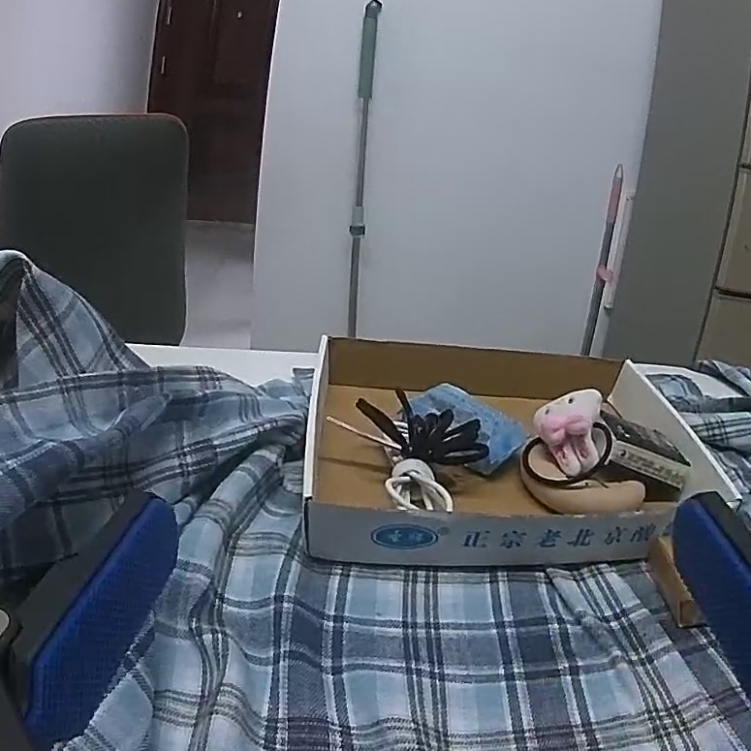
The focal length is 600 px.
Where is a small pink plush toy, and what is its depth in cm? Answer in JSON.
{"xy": [564, 423], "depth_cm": 35.0}
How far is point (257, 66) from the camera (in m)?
3.64
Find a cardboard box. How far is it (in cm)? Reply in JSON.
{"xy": [500, 524], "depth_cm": 27.6}
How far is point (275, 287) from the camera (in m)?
1.50
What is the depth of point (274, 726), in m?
0.18
